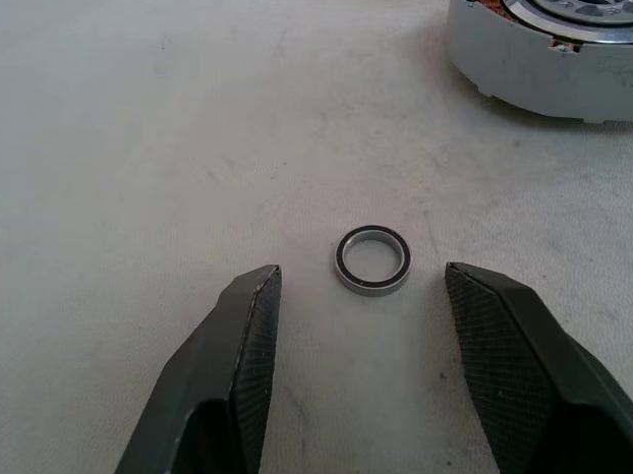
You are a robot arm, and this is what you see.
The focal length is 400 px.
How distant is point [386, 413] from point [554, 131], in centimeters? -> approx 10.9 cm
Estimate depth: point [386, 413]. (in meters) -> 0.087 m.
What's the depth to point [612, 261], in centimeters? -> 10.4 cm or so.
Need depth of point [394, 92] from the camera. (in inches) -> It's 6.0 in away.
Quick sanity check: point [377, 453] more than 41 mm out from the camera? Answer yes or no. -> Yes.
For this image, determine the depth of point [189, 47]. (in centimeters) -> Point [189, 47] sits about 18.0 cm away.
